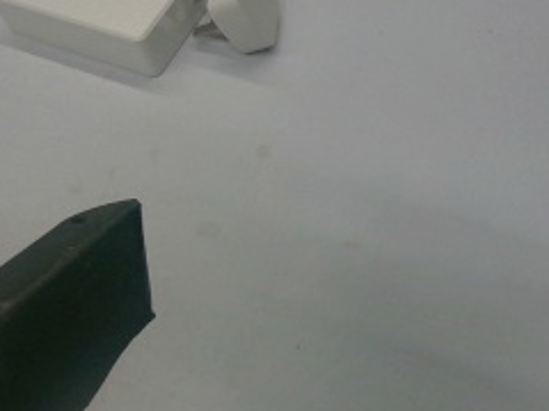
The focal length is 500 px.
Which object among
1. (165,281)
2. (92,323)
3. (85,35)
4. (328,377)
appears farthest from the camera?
(85,35)

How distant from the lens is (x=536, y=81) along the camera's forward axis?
0.23 m

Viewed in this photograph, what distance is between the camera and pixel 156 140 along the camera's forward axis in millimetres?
231

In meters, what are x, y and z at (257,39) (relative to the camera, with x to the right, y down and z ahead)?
(-0.008, -0.079, 0.235)

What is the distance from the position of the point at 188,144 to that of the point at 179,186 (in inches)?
0.82

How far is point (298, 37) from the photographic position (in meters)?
0.25

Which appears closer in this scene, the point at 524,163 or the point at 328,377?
the point at 328,377

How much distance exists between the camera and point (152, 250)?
0.21 m

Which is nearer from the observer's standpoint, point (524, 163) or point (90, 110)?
point (524, 163)

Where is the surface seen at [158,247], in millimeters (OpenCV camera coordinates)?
(-45, 17, 208)

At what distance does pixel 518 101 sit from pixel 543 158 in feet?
0.11

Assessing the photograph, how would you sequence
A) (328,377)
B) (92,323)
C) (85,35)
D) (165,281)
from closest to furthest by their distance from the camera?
(92,323)
(328,377)
(165,281)
(85,35)

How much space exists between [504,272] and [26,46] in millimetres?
251

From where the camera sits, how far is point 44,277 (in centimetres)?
7.0

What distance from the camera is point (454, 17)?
0.25 m

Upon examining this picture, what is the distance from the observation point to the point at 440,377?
175 millimetres

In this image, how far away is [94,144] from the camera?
0.23m

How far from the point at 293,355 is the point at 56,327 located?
124mm

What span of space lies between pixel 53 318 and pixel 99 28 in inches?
7.58

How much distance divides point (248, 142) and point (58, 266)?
0.520 ft

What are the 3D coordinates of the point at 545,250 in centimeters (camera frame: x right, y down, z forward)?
(11.0, 1.8, 19.0)

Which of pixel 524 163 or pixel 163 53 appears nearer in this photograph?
pixel 524 163

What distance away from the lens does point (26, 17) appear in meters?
0.25
